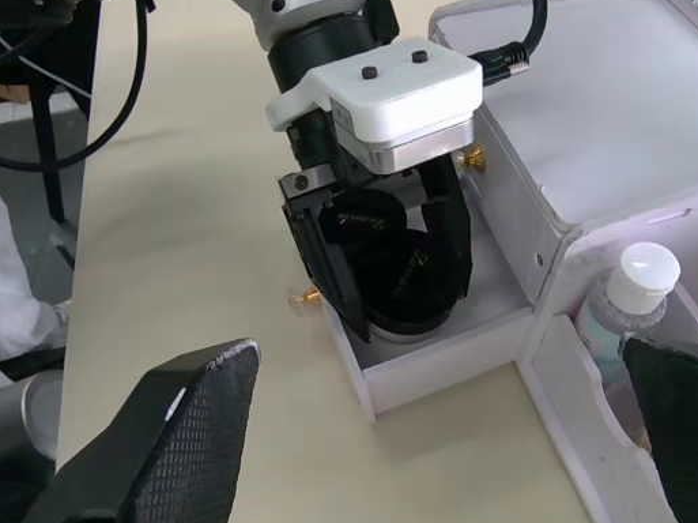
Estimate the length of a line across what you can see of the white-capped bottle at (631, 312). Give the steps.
Actual span ~ 3.0 cm
Opposite edges: (592, 285), (653, 328)
Apparent span = sqrt((653 - 592)**2 + (328 - 285)**2) = 75 px
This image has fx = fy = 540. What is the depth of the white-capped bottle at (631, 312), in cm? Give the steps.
Depth = focal length * actual span / apparent span = 540 * 3.0 / 75 = 21.6 cm
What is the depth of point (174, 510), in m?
0.065
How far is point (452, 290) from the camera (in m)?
0.265
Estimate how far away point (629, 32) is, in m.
0.275
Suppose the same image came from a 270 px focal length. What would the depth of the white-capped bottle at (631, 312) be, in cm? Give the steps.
Depth = focal length * actual span / apparent span = 270 * 3.0 / 75 = 10.8 cm
